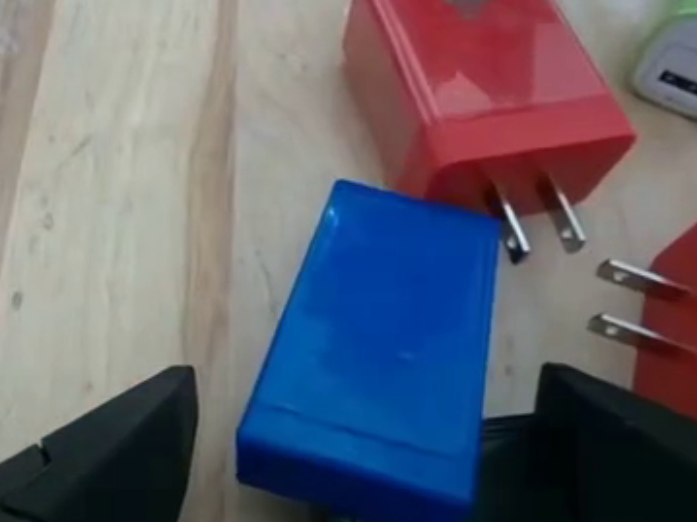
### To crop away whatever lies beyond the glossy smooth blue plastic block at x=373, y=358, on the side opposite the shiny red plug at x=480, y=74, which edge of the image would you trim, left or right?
left

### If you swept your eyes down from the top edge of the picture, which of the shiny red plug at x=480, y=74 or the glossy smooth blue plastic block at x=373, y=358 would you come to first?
the shiny red plug

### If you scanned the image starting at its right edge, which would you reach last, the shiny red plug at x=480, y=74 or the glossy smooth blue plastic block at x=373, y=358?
the glossy smooth blue plastic block

